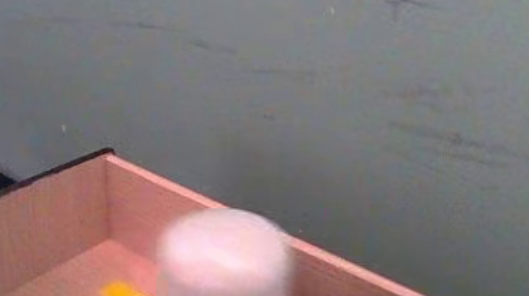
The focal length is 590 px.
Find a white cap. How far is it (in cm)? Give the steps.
Pixel: (222, 256)
Endpoints: (162, 279), (288, 284)
Size in pixels = √((288 - 162)² + (284 - 279)²) = 126 px
Actual size ≈ 3.3 cm
Depth = focal length · actual size / size in pixels = 590 · 3.3 / 126 = 15.5 cm
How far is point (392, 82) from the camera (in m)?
0.29
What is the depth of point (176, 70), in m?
0.39
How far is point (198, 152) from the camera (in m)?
0.40
